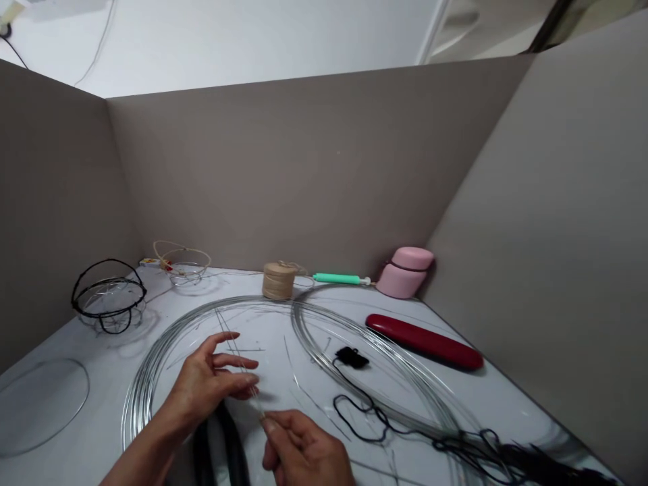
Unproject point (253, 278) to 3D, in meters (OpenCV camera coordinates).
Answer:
(-0.192, 0.144, 0.629)

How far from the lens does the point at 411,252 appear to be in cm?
66.3

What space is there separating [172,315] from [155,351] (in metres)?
0.104

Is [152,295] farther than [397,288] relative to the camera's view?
No

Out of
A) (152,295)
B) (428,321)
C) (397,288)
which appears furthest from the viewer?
(397,288)

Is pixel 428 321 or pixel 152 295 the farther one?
pixel 428 321

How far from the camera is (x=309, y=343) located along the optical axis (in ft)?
1.487

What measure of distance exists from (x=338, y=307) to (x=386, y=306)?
0.118 metres

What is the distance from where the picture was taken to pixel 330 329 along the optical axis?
508 mm

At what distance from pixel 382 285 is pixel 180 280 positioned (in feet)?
1.815

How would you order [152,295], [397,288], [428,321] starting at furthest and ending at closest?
[397,288], [428,321], [152,295]

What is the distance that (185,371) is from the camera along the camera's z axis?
22.6 centimetres

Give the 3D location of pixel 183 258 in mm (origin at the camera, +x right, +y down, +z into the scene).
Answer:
(-473, 80, 662)

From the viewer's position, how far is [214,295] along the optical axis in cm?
50.6

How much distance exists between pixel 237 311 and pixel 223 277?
0.172 metres

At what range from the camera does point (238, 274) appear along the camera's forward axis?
631 millimetres

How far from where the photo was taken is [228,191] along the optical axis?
0.877 meters

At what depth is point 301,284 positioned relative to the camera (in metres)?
0.647

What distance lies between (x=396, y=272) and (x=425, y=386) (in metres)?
0.310

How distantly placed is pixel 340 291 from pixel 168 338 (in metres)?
0.466

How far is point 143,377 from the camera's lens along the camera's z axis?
263mm

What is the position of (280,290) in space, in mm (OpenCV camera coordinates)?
(-97, 154, 540)
